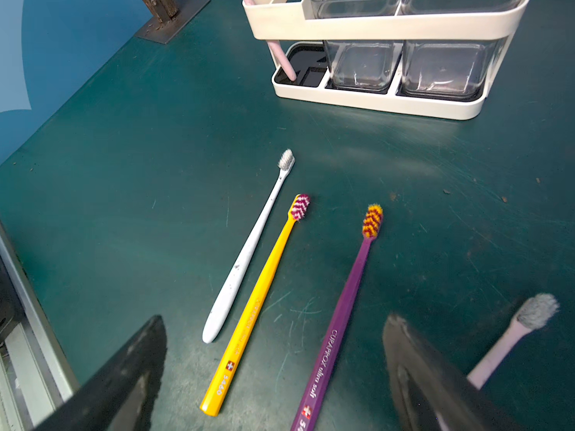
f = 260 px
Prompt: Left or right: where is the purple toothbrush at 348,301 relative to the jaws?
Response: The purple toothbrush at 348,301? right.

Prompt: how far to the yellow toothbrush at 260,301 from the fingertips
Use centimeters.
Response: roughly 13.4 centimeters

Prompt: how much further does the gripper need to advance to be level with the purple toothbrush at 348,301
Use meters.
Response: About 0.081 meters, forward only.

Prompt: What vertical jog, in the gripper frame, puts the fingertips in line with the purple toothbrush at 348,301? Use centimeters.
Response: The gripper's vertical error to the purple toothbrush at 348,301, expressed in its own frame, is 7.8 centimeters down.

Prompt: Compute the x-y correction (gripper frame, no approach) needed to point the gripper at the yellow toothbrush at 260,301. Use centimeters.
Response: You'd move 0.9 centimeters to the left and 9.5 centimeters down.

